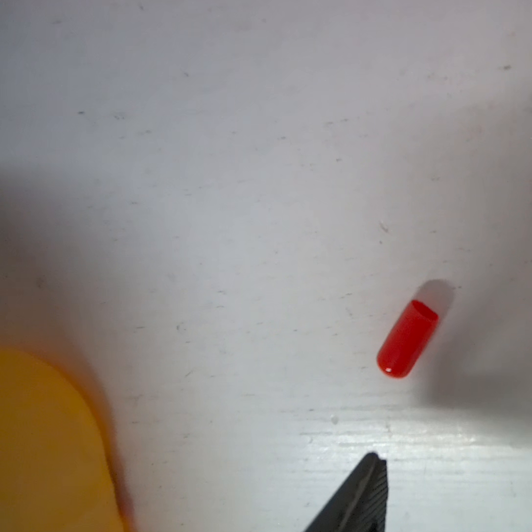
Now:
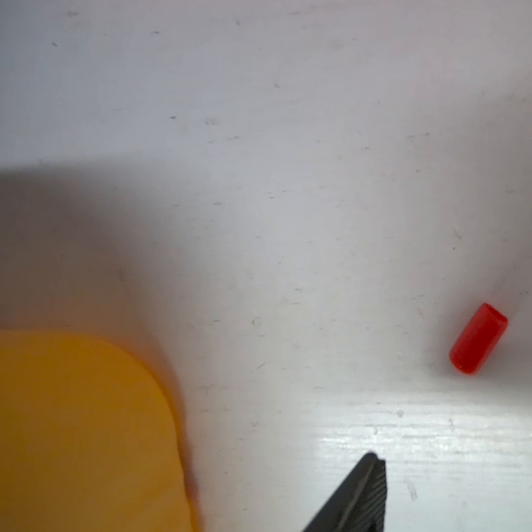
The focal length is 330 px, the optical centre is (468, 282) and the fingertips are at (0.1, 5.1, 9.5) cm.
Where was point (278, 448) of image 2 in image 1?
[212, 460]
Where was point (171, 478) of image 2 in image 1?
[99, 493]
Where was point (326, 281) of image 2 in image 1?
[249, 282]
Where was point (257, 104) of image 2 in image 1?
[167, 94]
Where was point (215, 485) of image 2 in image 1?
[150, 500]
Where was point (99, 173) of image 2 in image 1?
[9, 174]
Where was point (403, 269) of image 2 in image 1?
[328, 266]
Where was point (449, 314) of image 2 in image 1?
[379, 313]
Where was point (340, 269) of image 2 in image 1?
[264, 269]
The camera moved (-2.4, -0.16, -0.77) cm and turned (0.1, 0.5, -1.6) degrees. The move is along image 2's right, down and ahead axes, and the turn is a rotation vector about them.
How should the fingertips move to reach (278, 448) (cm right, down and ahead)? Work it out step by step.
Same point in image 1: (212, 460)
Lens distortion: small
Without the rotation = (212, 460) rotated by (-0.1, -0.5, 1.6) degrees = (202, 455)
Disparity in x = 202 - 278 = -76 px
Pixels from centre = 202 - 468 = -266 px
Depth = (focal length * move right - pixels from centre * move ahead) / disparity = (330 * (-2.4) - (-266) * (-0.77)) / (-76) = (-792 - 204.82) / (-76) = -996.82 / (-76) = 13.1 cm
Right of the camera ~ -7.6 cm
Down from the camera ~ 6.2 cm
From the fingertips = (right, down, depth) - fingertips = (-7.6, 6.2, 13.1) - (0.1, 5.1, 9.5) = (-7.7, 1.1, 3.6) cm
If I closed now, would that point be between the fingertips? no
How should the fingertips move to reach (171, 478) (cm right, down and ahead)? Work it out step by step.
Same point in image 1: (99, 493)
Lens distortion: small
Without the rotation = (99, 493) rotated by (-0.1, -0.5, 1.6) degrees = (86, 485)
Disparity in x = 86 - 171 = -85 px
Pixels from centre = 86 - 468 = -382 px
Depth = (focal length * move right - pixels from centre * move ahead) / disparity = (330 * (-2.4) - (-382) * (-0.77)) / (-85) = (-792 - 294.14) / (-85) = -1086.14 / (-85) = 12.8 cm
Right of the camera ~ -11.6 cm
Down from the camera ~ 7.1 cm
From the fingertips = (right, down, depth) - fingertips = (-11.6, 7.1, 12.8) - (0.1, 5.1, 9.5) = (-11.7, 2.0, 3.3) cm
If I closed now, would that point be between the fingertips? no
